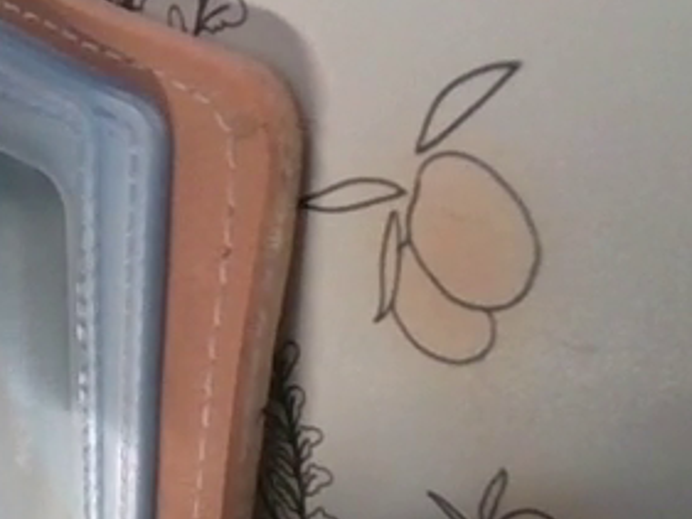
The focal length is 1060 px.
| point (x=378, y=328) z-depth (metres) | 0.070 |
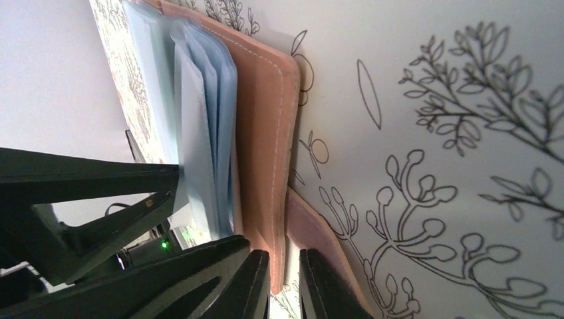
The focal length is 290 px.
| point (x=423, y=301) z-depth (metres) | 0.062 |
